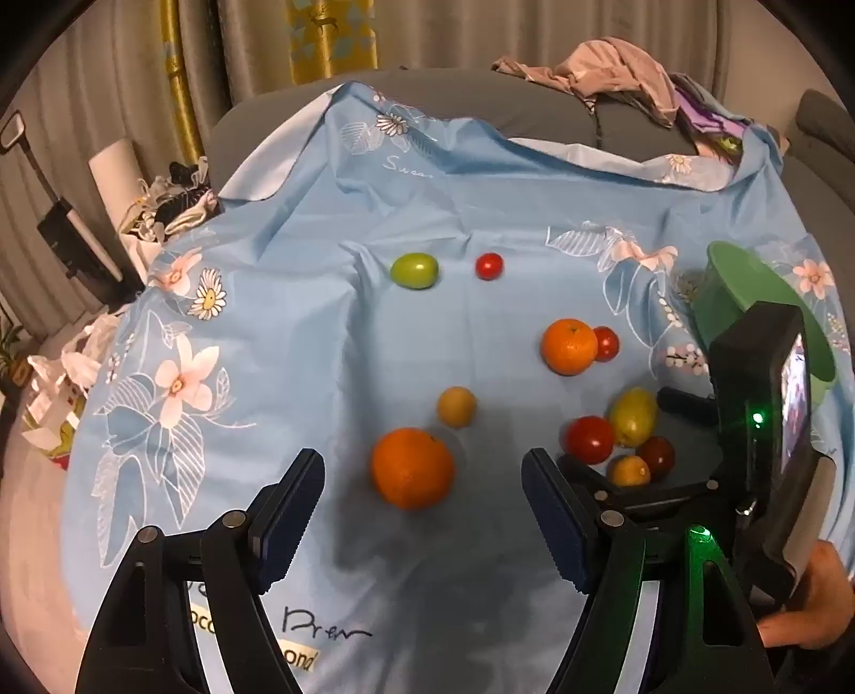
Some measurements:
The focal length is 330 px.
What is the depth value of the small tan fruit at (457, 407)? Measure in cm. 19.8 centimeters.
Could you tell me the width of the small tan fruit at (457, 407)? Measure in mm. 25 millimeters.
